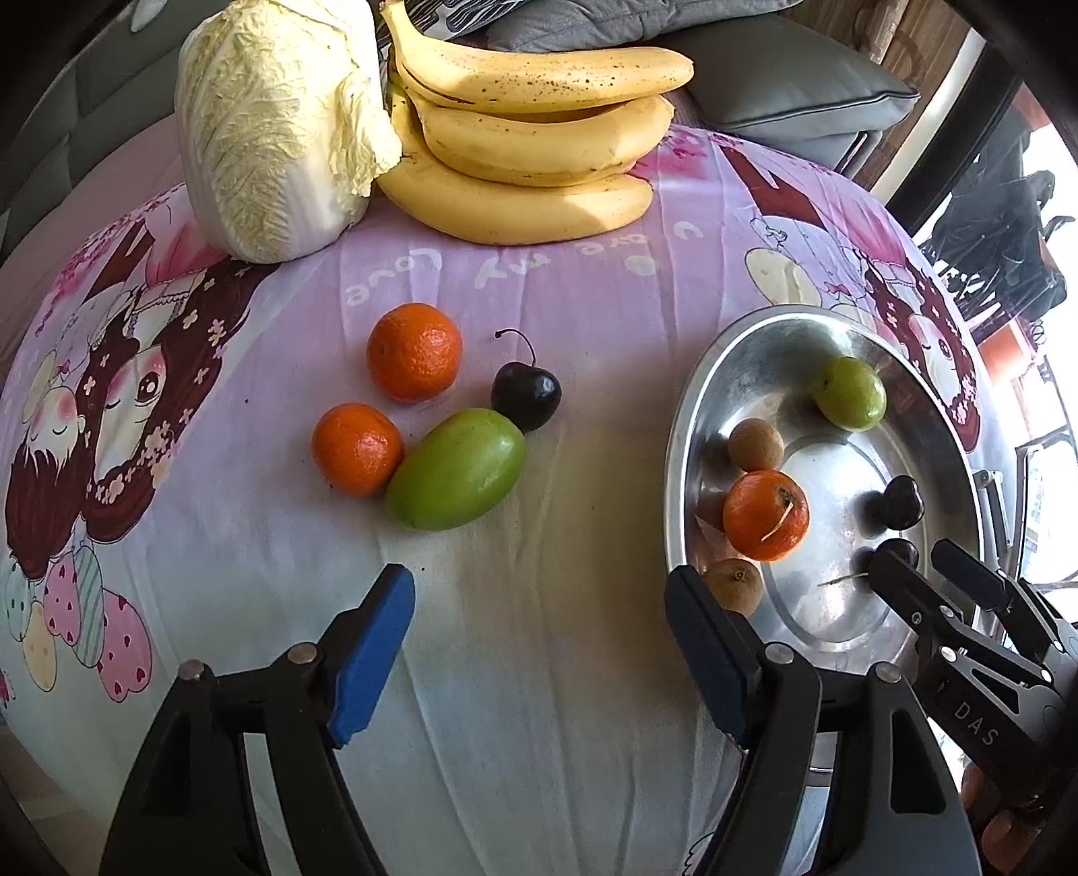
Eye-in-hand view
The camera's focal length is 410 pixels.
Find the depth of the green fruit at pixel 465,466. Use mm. 137 millimeters
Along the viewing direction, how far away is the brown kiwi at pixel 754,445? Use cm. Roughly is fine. 16 centimeters
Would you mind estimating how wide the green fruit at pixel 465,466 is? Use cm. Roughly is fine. 3 centimeters
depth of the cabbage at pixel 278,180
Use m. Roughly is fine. 0.13 meters
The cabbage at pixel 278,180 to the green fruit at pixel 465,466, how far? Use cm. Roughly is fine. 16 centimeters
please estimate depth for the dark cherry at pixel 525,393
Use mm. 157 millimeters
